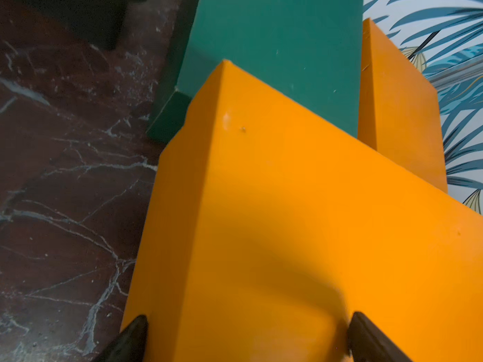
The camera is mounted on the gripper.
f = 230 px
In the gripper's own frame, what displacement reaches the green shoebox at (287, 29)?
1.7 inches right, 4.7 inches up, 9.8 inches forward.
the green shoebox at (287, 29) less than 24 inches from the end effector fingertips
Yes.
